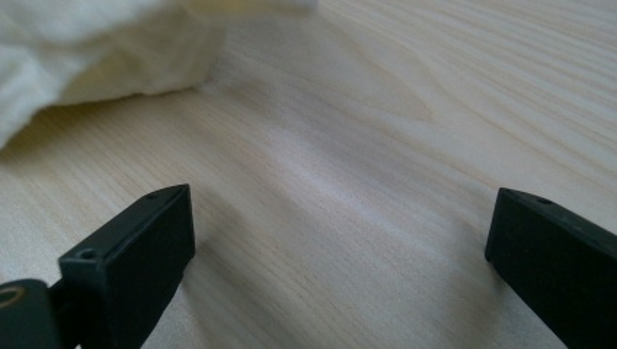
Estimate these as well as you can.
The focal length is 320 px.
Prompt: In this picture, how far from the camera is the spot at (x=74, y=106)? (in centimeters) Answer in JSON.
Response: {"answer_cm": 13}

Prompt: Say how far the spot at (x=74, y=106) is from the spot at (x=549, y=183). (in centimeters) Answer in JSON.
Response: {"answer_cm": 18}

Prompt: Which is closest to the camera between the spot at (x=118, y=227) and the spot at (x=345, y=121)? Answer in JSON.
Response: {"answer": "spot at (x=118, y=227)"}

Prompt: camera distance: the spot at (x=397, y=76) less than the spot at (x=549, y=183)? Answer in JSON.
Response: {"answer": false}

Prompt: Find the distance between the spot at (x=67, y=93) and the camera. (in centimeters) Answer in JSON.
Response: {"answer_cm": 11}

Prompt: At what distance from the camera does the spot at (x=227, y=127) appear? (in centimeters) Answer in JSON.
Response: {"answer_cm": 12}

